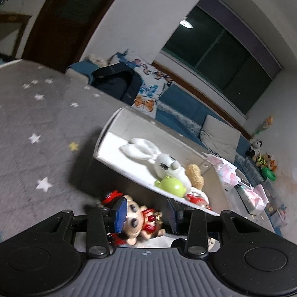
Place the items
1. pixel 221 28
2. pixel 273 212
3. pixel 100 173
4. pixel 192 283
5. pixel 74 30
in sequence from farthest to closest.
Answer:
pixel 221 28 > pixel 74 30 > pixel 273 212 > pixel 100 173 > pixel 192 283

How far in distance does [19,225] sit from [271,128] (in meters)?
3.033

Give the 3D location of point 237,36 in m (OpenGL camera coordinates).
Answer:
(1.458, 1.886, -2.061)

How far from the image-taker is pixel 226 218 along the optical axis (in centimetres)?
8.4

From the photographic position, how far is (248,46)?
84.19 inches

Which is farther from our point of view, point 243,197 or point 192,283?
point 243,197

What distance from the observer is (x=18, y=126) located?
0.791 feet

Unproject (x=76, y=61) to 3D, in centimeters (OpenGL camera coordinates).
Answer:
(-87.7, 107.7, -174.1)

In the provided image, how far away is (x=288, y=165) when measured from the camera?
5.700 feet

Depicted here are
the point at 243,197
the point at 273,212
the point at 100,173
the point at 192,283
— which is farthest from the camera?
the point at 273,212

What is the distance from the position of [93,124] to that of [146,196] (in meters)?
0.240

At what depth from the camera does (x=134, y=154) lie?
349mm

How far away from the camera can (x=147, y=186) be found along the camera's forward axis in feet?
0.708

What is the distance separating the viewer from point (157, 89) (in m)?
1.644

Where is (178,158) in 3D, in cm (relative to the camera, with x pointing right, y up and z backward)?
(7.5, -2.4, -42.0)

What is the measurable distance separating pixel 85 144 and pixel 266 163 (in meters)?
2.577

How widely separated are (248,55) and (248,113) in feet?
3.666

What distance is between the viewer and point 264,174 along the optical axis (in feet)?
6.239

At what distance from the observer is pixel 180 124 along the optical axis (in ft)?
6.442

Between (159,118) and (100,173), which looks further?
(159,118)

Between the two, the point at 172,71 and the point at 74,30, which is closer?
the point at 74,30

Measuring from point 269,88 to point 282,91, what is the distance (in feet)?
1.149

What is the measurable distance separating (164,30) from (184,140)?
5.447 ft
